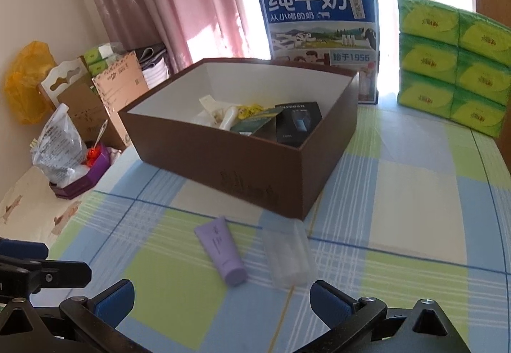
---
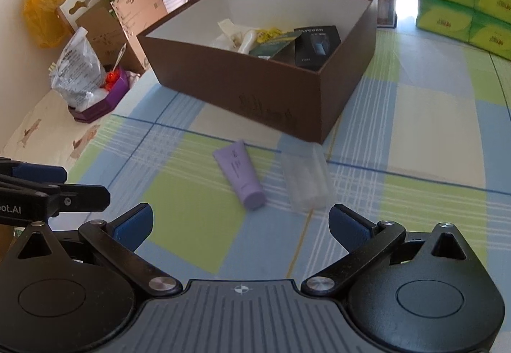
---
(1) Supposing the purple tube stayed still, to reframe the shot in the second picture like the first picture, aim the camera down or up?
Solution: up
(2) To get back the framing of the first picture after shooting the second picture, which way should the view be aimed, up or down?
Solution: up
